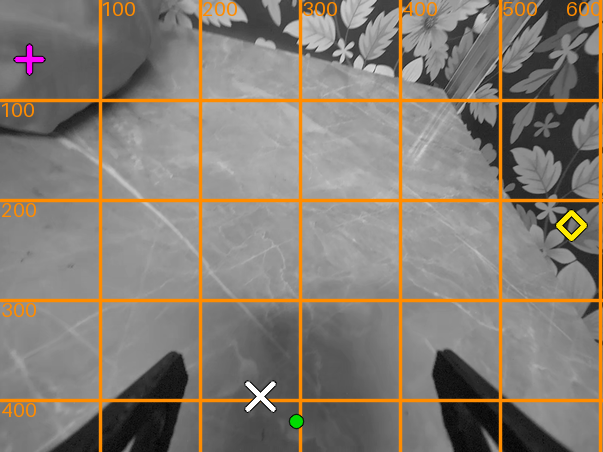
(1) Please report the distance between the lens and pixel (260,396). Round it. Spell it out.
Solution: Fifteen centimetres
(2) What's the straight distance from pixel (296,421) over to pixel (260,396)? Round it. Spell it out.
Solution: Two centimetres
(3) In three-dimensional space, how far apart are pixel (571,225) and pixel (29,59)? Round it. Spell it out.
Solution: Fifty-one centimetres
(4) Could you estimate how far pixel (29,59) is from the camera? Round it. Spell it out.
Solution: Sixteen centimetres
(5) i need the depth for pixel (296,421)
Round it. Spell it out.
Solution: Fourteen centimetres
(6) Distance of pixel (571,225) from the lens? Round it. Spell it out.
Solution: Twenty-nine centimetres
